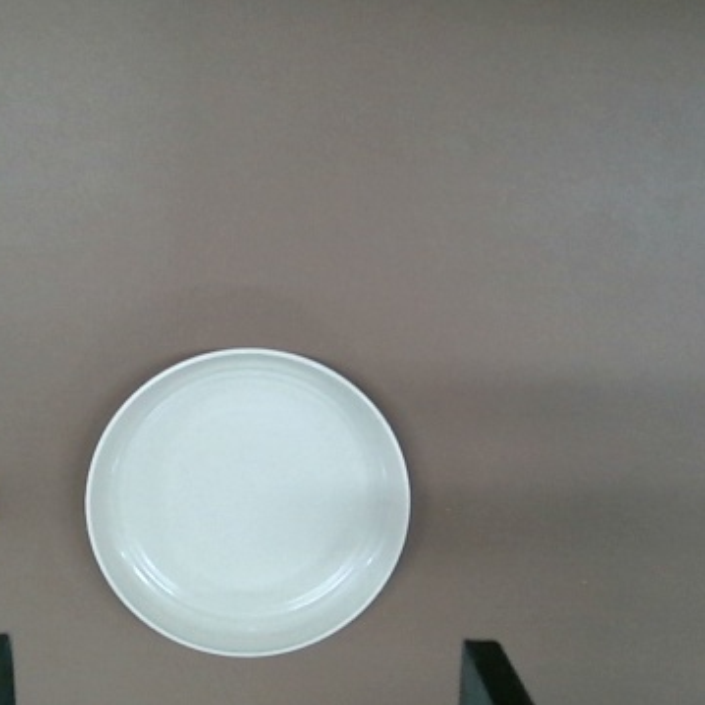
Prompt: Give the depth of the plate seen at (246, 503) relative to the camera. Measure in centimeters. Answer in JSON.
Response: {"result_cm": 48.5}

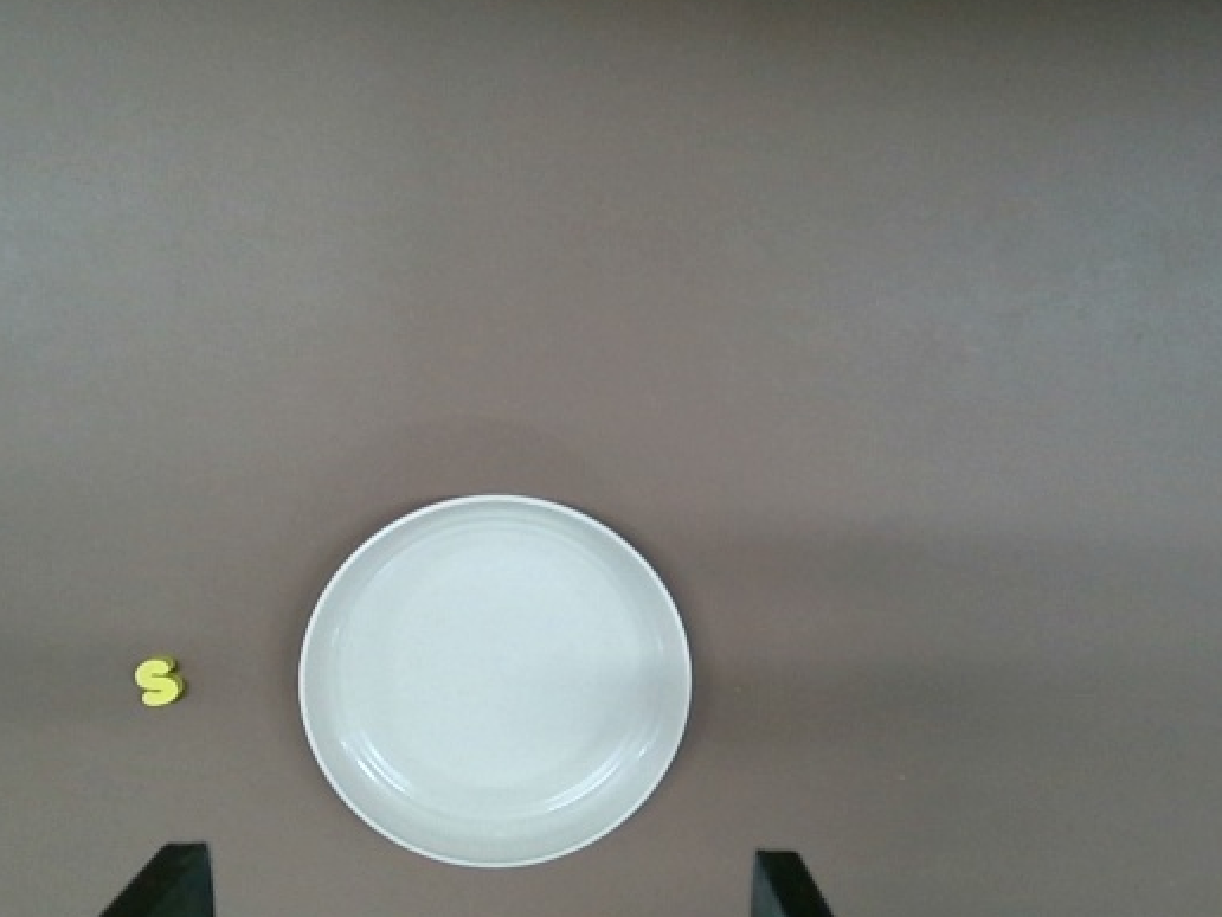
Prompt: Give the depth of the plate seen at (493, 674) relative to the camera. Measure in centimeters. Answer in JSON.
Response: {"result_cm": 48.3}

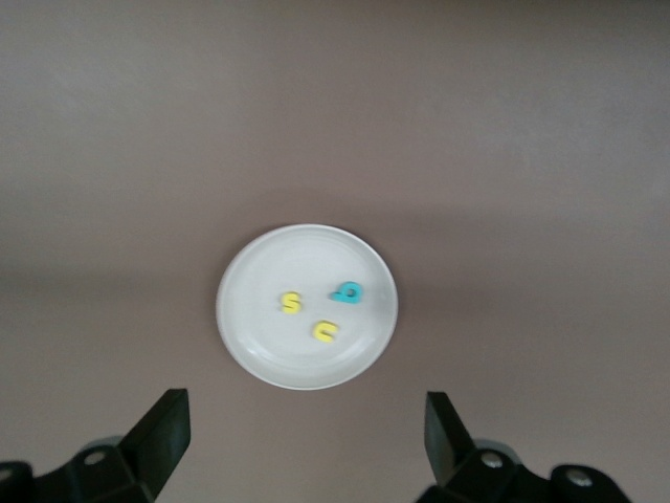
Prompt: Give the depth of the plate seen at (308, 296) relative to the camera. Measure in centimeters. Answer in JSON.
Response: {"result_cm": 46.7}

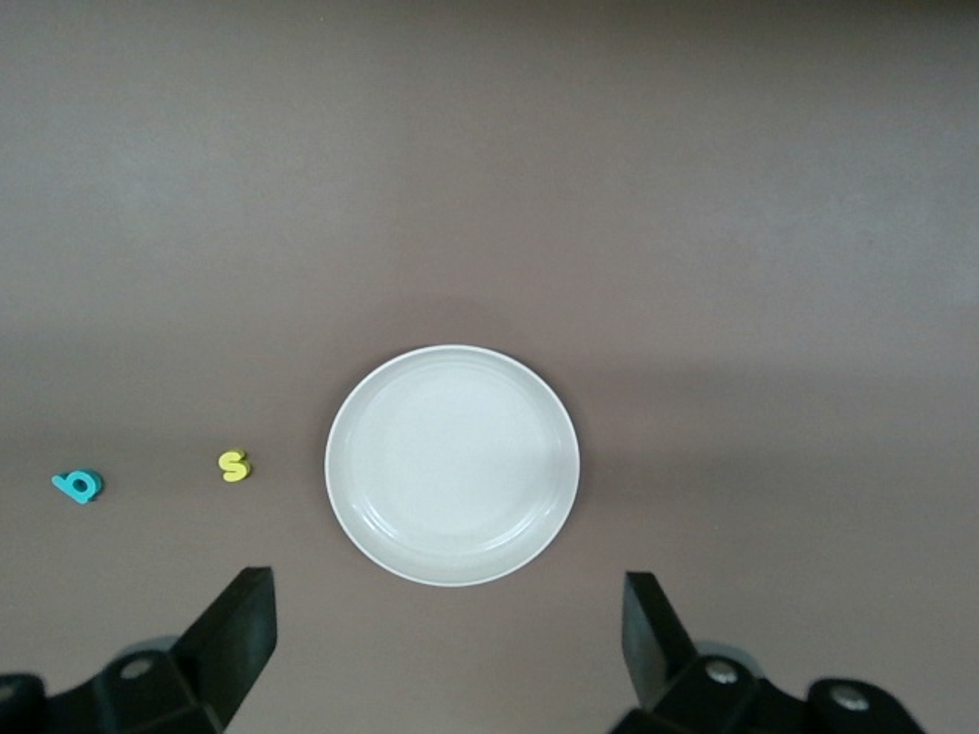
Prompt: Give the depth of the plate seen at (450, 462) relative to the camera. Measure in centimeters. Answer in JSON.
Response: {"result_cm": 48.2}

